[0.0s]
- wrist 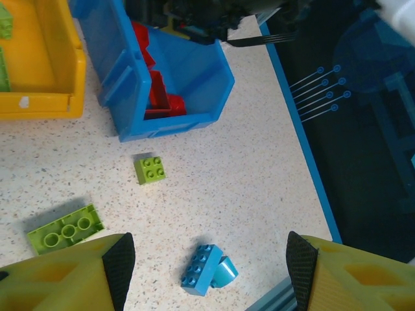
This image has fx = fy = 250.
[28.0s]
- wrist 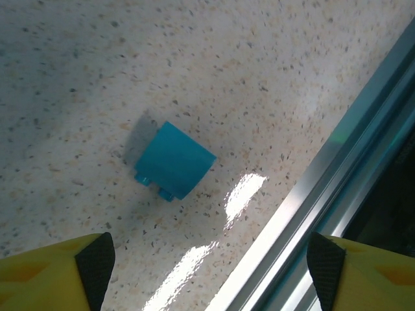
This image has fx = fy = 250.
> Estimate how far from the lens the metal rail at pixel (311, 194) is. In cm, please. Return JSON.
{"estimate_cm": 17}
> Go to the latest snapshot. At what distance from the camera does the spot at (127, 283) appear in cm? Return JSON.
{"estimate_cm": 15}
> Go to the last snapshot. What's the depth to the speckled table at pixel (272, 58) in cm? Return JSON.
{"estimate_cm": 17}
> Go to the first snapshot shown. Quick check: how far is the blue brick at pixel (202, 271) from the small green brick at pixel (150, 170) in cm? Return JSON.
{"estimate_cm": 15}
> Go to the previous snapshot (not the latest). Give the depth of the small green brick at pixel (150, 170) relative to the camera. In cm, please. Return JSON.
{"estimate_cm": 34}
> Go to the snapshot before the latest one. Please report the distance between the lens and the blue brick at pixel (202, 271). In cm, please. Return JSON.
{"estimate_cm": 32}
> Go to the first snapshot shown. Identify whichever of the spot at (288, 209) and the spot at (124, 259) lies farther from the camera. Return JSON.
{"estimate": "spot at (288, 209)"}
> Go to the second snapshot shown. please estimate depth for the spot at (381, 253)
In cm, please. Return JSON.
{"estimate_cm": 7}
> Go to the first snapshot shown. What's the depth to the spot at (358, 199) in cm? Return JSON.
{"estimate_cm": 63}
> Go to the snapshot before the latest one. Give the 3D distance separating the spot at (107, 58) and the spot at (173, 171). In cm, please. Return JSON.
{"estimate_cm": 18}
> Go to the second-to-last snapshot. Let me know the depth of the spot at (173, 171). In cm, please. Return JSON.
{"estimate_cm": 38}
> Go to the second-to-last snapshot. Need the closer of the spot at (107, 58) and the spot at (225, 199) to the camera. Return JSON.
{"estimate": "spot at (107, 58)"}
